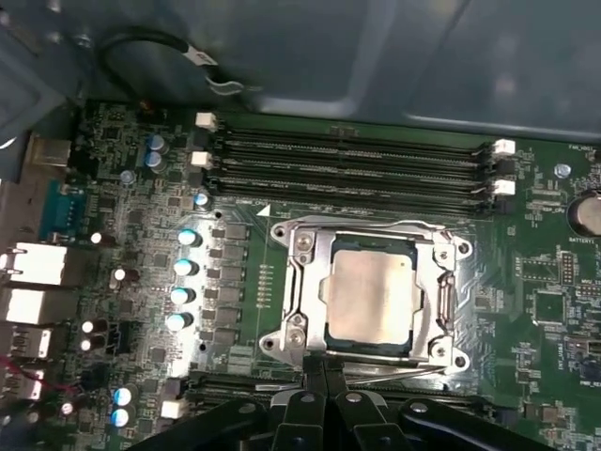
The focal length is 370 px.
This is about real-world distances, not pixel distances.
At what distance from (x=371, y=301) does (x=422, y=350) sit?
0.033m

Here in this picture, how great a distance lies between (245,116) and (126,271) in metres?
0.098

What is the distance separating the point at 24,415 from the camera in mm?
167

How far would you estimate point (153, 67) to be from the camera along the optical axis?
0.542 ft

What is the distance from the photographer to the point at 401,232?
0.188 metres

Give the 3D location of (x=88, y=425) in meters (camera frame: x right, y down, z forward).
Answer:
(-0.099, 0.093, 0.175)

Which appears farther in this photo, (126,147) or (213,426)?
(126,147)

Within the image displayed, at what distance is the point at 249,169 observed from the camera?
0.626 ft

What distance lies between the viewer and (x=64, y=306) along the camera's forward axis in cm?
17.1

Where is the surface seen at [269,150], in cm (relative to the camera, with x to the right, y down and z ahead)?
(-1.5, -4.1, 19.3)

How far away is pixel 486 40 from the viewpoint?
0.131 m

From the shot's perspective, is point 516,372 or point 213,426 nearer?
point 213,426

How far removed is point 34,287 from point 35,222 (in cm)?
3.3

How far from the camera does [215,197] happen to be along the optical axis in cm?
19.2

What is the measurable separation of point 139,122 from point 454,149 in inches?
6.59

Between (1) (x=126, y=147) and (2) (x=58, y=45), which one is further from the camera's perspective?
(1) (x=126, y=147)

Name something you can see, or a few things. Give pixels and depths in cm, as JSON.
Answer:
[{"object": "cpu cover", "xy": [315, 252], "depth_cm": 18.2}, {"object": "motherboard", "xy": [142, 236], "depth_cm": 18.8}]

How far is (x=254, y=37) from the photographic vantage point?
14.5cm
